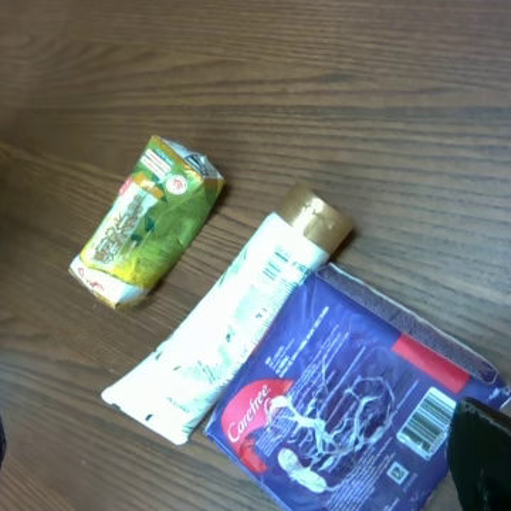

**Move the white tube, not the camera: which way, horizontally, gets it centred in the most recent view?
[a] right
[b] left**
a

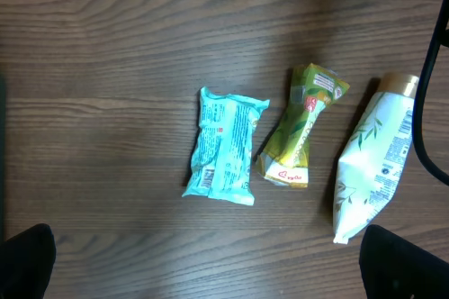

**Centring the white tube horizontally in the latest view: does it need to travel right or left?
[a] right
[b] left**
b

